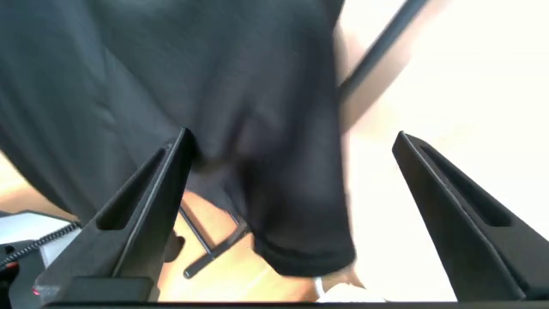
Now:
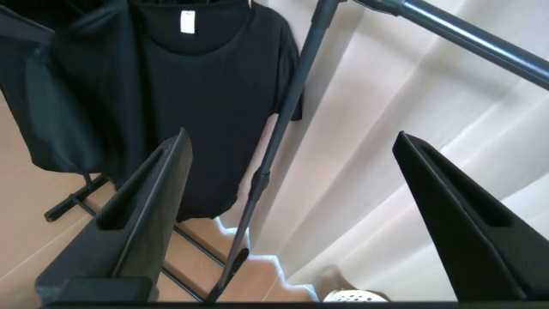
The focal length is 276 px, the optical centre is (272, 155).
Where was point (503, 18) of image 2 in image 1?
out of view
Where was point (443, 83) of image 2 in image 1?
out of view
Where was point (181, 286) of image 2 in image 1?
[193, 229]
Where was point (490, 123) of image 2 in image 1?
out of view
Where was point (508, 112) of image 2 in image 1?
out of view
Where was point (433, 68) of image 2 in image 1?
out of view
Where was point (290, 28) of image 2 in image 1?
out of view
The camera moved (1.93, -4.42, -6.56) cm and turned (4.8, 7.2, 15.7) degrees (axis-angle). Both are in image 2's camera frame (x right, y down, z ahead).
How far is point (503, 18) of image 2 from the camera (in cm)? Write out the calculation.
Match in image 1: out of view, so can't triangulate
Depth: about 35.9 cm
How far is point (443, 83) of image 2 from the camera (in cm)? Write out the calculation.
Match in image 1: out of view, so can't triangulate
Depth: about 46.4 cm
